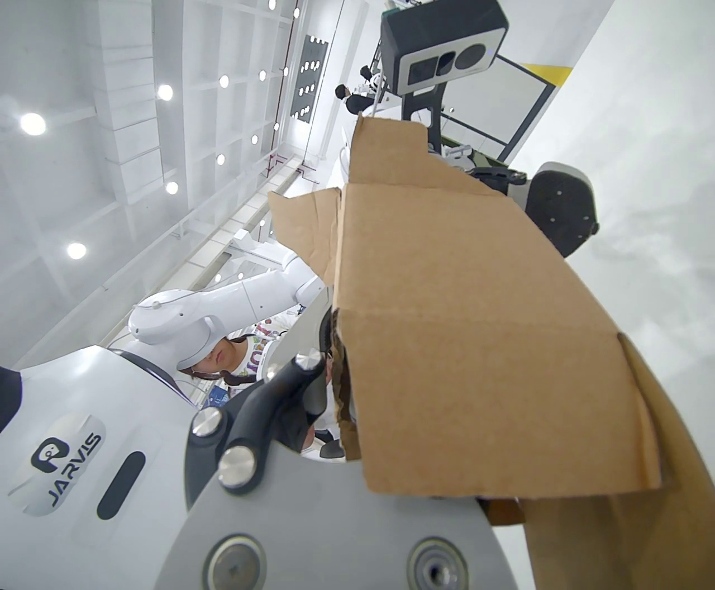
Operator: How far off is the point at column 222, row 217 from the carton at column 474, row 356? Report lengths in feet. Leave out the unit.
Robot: 22.0
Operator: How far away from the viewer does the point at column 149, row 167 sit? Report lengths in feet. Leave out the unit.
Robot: 13.8
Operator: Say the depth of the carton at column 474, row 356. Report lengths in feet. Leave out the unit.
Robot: 0.2
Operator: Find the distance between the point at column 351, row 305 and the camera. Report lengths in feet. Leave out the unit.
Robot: 0.2
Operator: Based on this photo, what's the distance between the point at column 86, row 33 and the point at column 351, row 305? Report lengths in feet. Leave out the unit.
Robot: 17.1
